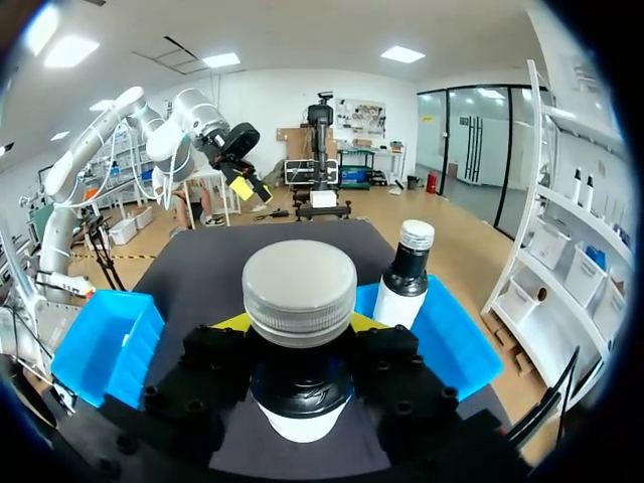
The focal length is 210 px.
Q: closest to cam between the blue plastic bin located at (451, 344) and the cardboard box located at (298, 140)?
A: blue plastic bin
